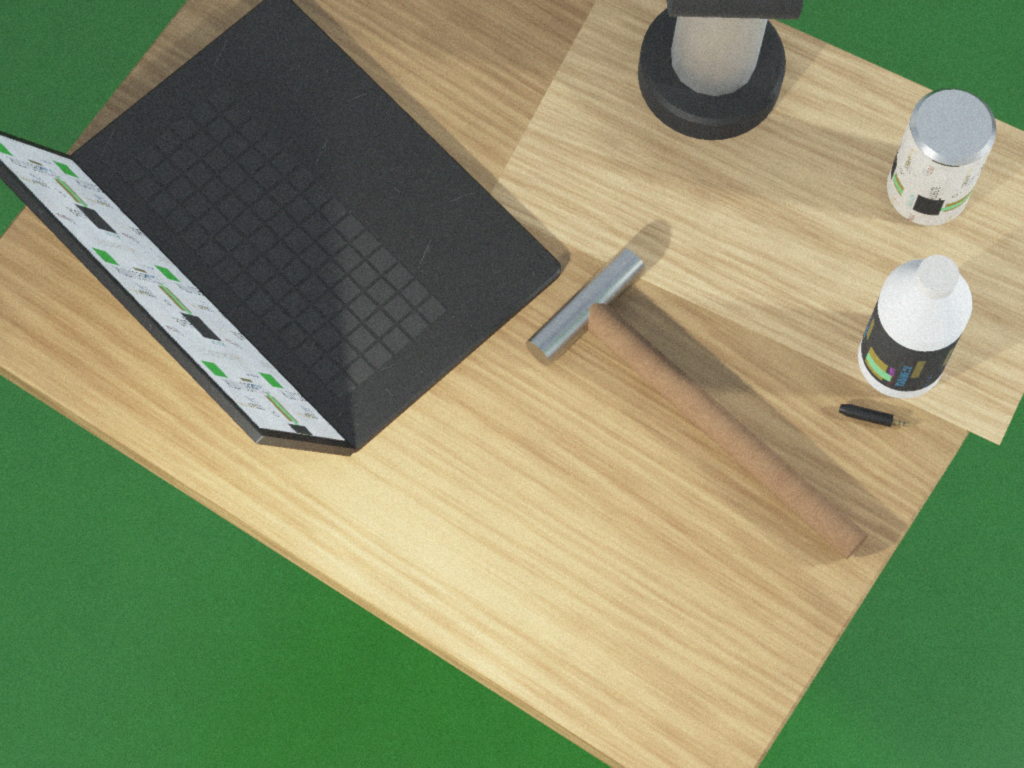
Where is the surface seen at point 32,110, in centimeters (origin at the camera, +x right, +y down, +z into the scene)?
(-54.3, -31.0, 326.4)

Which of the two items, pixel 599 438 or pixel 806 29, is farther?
pixel 806 29

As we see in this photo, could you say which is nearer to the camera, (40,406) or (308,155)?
(308,155)

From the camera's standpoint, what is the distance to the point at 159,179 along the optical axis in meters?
2.276

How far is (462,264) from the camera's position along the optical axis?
7.415 ft

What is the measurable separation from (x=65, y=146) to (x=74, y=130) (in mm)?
22

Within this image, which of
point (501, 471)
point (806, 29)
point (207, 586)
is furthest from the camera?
point (806, 29)

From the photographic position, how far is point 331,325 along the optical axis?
223.8cm

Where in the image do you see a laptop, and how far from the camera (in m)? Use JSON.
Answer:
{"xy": [287, 234], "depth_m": 2.264}

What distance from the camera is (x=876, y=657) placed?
10.078ft

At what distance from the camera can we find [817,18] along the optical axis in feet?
10.961

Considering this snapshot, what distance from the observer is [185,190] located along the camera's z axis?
7.458 ft

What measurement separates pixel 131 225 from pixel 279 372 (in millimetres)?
165

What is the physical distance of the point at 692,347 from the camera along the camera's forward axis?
2.255 m

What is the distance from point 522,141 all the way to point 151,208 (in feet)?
0.987

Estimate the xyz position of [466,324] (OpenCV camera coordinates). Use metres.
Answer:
(-0.035, -0.046, 2.242)

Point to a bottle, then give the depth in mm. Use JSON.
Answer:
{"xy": [915, 327], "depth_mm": 2130}

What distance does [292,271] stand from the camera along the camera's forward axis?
7.388ft

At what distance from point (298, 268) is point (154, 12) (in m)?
1.139
